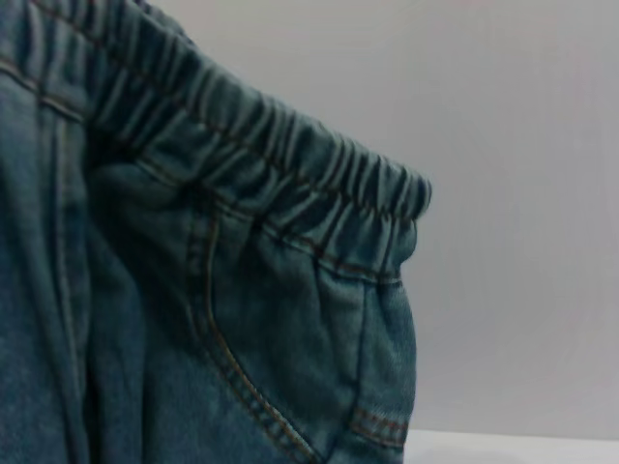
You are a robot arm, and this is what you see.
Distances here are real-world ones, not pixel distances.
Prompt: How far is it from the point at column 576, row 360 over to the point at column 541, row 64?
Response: Just about 16 centimeters.

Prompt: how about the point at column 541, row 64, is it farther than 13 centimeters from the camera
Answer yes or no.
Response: Yes

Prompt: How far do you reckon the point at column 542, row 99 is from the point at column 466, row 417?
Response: Estimated: 19 centimeters.

